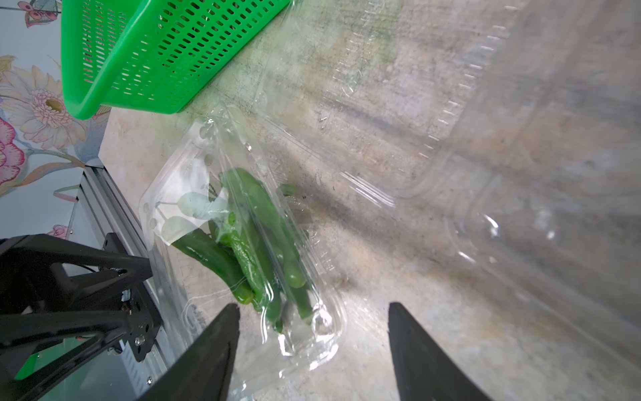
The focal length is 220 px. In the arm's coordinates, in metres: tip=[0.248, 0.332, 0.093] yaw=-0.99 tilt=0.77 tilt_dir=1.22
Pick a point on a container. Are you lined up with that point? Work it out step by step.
Container: pixel (470, 109)
Going straight down, the gripper lands at: (369, 280)
Error right in the image ≈ 0.068 m
Error up in the image ≈ 0.105 m
Image right, in the arm's axes = (cos(yaw), sin(yaw)) = (cos(-0.99), sin(-0.99)) = (0.549, -0.836)
Image up, in the arm's axes = (-sin(yaw), cos(yaw)) = (0.836, 0.549)
Move = error right × image right + error up × image up = 0.068 × (0.549, -0.836) + 0.105 × (0.836, 0.549) = (0.125, 0.001) m
New position = tip + move = (0.248, 0.332) + (0.125, 0.001) = (0.373, 0.333) m
Length of the move = √(0.125² + 0.001²) = 0.125 m
Lined up (within 0.02 m)? 0.125 ≥ 0.02, so no
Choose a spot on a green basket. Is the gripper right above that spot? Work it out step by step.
Green basket: pixel (143, 52)
Going straight down, the gripper lands at: (369, 280)
Error right in the image ≈ -0.178 m
Error up in the image ≈ 0.179 m
Image right, in the arm's axes = (cos(yaw), sin(yaw)) = (cos(-0.99), sin(-0.99)) = (0.549, -0.836)
Image up, in the arm's axes = (-sin(yaw), cos(yaw)) = (0.836, 0.549)
Move = error right × image right + error up × image up = -0.178 × (0.549, -0.836) + 0.179 × (0.836, 0.549) = (0.052, 0.247) m
New position = tip + move = (0.248, 0.332) + (0.052, 0.247) = (0.300, 0.579) m
Length of the move = √(0.052² + 0.247²) = 0.252 m
Lined up (within 0.02 m)? 0.252 ≥ 0.02, so no
